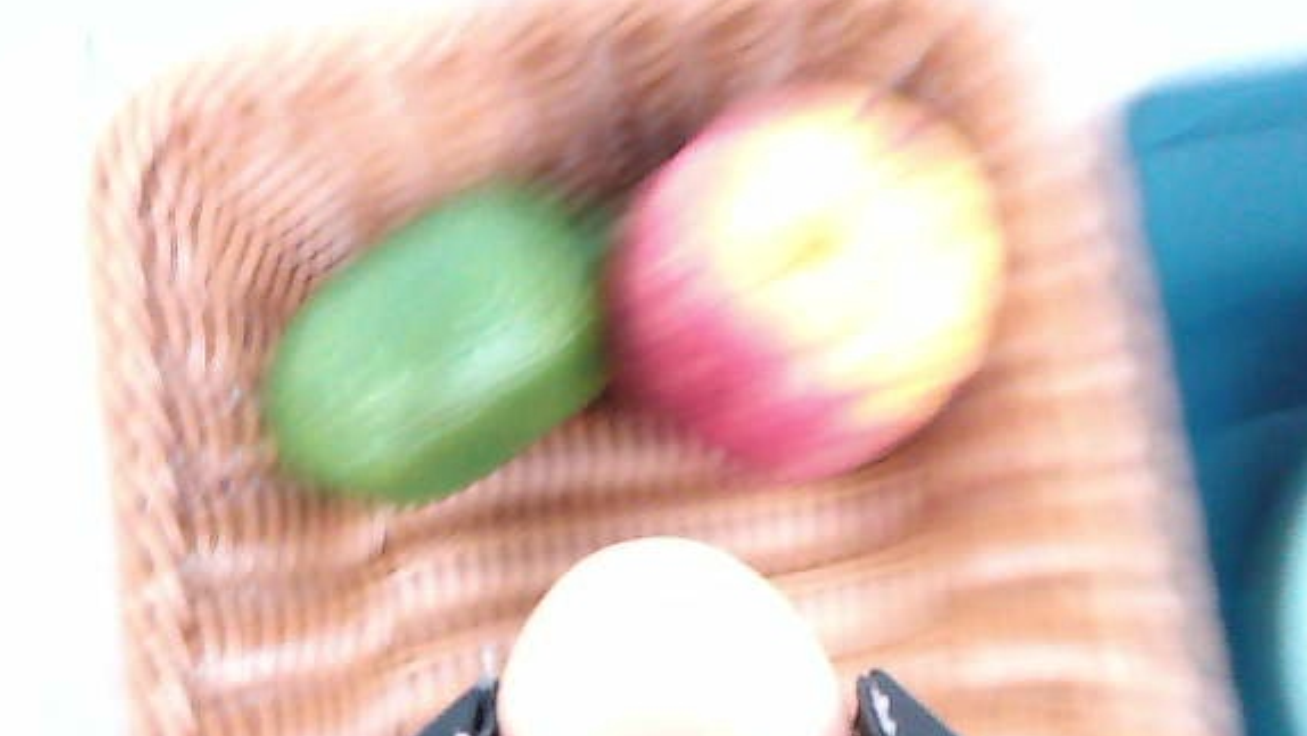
If some code reports x(the red-and-yellow apple) > x(the green fruit at (449,347)) for this photo, which way across the image, right or left, does its x-axis run?
Answer:
Right
If you listed the objects in the order a Hebrew reader scans a line, which comes last, the green fruit at (449,347) or the red-and-yellow apple?
Answer:
The green fruit
